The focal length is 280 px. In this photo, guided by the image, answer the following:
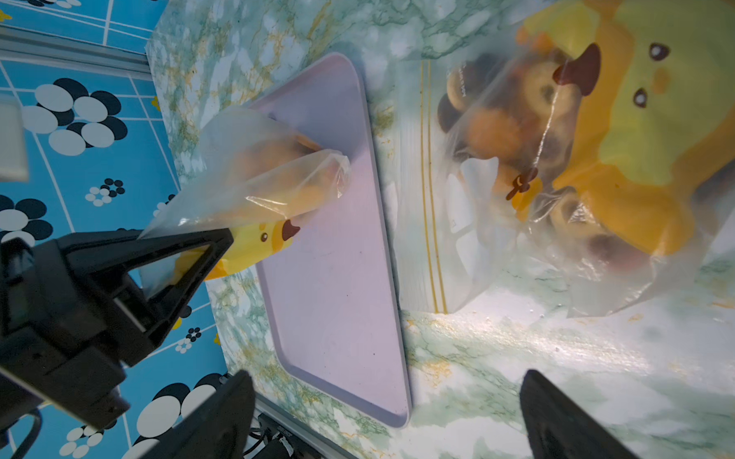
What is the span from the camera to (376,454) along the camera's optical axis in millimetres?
353

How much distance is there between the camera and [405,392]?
0.29m

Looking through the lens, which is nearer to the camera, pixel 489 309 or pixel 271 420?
pixel 489 309

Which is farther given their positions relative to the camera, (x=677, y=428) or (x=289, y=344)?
(x=289, y=344)

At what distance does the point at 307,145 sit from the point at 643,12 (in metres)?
0.26

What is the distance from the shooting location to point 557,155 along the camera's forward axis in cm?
13.9

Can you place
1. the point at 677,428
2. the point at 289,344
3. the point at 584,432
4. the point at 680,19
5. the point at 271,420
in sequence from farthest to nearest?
the point at 271,420 > the point at 289,344 > the point at 677,428 > the point at 680,19 > the point at 584,432

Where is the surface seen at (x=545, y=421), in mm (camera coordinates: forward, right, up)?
(80, 53, -54)

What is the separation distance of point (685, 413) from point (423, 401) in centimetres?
19.5

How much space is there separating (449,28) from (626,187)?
160 mm

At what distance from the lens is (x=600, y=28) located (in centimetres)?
11.0

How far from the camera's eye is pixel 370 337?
317 millimetres

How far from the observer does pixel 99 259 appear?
0.15 metres

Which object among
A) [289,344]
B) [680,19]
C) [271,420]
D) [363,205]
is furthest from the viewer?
[271,420]

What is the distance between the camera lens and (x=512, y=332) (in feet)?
0.70

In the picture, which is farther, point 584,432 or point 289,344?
point 289,344

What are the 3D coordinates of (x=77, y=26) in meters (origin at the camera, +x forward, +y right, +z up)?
(0.533, -0.532, 0.347)

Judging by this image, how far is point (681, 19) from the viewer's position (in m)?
0.10

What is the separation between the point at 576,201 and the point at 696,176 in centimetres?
4.1

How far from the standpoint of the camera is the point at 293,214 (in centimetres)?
23.5

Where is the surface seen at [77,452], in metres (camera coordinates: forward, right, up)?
(0.555, -0.552, -0.397)

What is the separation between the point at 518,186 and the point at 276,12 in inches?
12.77

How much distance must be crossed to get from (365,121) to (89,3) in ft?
1.93
